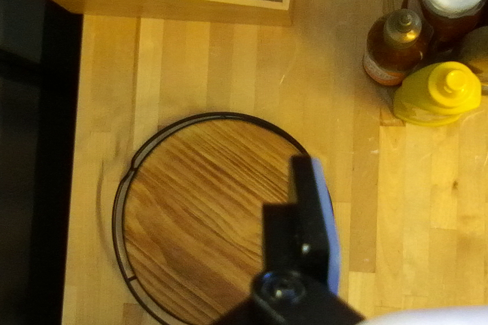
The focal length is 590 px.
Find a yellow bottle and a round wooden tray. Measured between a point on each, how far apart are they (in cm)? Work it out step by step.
Yellow bottle: pixel (438, 92), depth ≈ 51.7 cm
Round wooden tray: pixel (209, 171), depth ≈ 65.4 cm
Gap in the image plane ≈ 22.2 cm
Depth gap = 65.4 - 51.7 = 13.7 cm
Distance = sqrt(gap in the image plane^2 + depth gap^2) = sqrt(22.2^2 + 13.7^2) = 26.1 cm
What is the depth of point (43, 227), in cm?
90.1
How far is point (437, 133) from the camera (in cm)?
64.6
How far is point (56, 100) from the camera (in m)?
0.951
